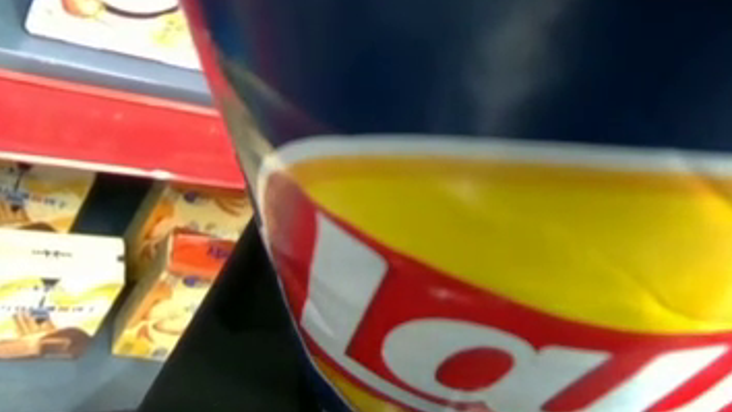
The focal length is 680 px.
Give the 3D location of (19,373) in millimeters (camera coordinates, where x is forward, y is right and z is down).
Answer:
(626, -289, 139)

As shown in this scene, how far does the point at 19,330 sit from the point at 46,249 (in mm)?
86

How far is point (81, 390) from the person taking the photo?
0.64 metres

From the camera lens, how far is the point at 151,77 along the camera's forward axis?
13.12 inches

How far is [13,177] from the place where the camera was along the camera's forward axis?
604 mm

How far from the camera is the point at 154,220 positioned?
0.62m

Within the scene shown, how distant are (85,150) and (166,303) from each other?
0.999 feet

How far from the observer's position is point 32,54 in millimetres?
306

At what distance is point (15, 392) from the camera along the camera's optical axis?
0.62 metres

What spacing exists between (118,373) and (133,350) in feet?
0.07

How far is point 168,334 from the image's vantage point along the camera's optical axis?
25.83 inches

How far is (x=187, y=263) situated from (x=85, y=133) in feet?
0.89

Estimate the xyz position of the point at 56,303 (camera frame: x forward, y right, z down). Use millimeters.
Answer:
(574, -240, 74)

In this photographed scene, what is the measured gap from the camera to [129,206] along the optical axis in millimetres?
674

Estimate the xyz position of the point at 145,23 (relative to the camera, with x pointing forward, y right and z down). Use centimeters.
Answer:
(32.2, -10.1, -8.5)

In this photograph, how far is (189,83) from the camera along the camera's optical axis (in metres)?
0.34
